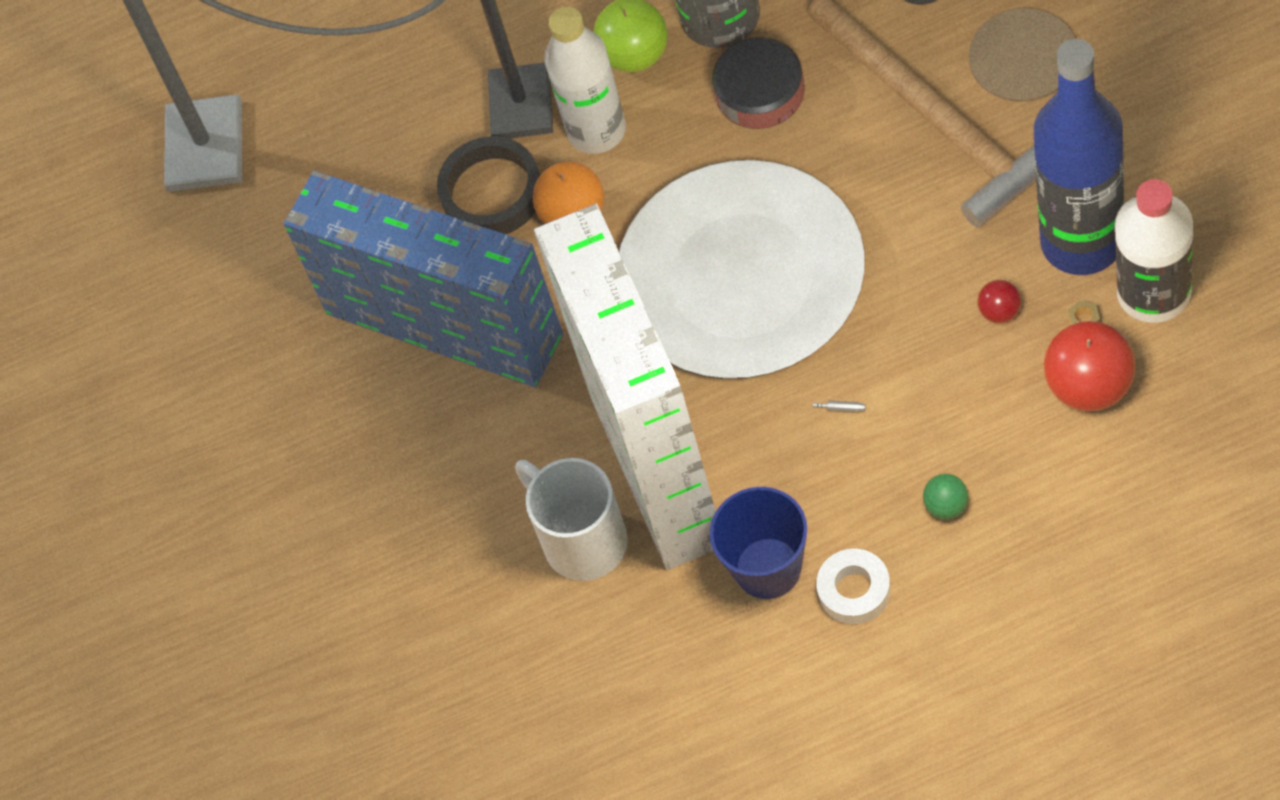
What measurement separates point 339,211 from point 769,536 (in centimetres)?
47.4

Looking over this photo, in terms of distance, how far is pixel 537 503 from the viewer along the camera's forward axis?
2.719 meters

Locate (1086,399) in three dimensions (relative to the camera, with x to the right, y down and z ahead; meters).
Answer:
(0.386, 0.000, 2.706)

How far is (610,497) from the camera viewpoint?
2677mm

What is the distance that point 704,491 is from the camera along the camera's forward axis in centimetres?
264.1

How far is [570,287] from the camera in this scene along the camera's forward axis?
2.531 m

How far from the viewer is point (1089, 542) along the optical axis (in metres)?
2.694

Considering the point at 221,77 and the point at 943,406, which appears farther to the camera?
the point at 221,77

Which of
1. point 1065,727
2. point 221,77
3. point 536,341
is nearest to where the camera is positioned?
point 1065,727

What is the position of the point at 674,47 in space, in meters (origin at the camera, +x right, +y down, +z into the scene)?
(0.033, -0.337, 2.992)

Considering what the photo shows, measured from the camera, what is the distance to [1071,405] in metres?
2.722

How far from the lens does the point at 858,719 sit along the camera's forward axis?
2.650 meters

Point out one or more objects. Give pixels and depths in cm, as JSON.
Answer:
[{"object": "mug", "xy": [574, 517], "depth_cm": 277.2}]

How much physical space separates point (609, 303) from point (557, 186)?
0.371m

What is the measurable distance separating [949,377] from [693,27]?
17.18 inches

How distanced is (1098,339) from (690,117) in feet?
1.572

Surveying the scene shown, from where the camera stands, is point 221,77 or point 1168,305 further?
point 221,77

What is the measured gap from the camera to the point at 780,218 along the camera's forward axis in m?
2.882
